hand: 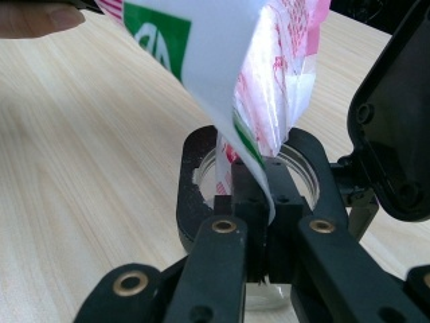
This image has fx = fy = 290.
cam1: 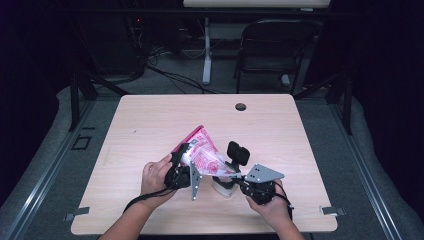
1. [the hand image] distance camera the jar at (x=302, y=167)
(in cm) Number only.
14.4
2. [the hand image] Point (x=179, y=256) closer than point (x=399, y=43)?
no
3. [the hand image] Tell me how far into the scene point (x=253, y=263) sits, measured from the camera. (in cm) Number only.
8.0
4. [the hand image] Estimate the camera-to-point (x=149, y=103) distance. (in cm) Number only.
30.9
